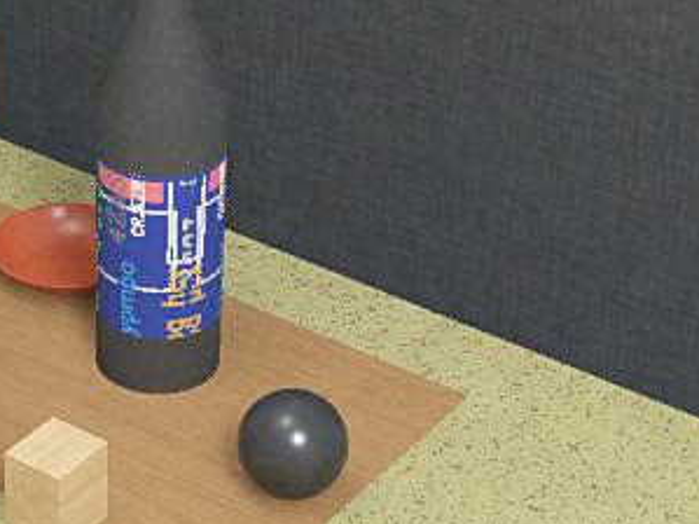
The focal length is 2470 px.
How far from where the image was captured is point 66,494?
4.344 ft

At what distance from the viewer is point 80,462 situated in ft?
4.349

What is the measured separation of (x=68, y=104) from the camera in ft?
6.898

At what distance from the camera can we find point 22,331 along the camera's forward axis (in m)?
1.521

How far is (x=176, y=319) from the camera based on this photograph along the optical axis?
144.7 cm

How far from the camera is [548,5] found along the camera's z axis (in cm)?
178.6

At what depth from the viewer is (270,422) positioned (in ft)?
4.465

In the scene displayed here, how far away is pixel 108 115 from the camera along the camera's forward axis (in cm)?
138.6
